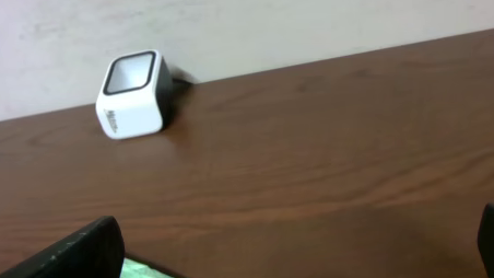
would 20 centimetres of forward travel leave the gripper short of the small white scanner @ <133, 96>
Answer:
yep
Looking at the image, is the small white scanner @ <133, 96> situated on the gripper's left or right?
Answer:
left
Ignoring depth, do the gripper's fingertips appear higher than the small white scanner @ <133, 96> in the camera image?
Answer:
nope
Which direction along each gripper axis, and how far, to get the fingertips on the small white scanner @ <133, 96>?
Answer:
left 21.7 centimetres, then down 10.6 centimetres, then forward 37.0 centimetres
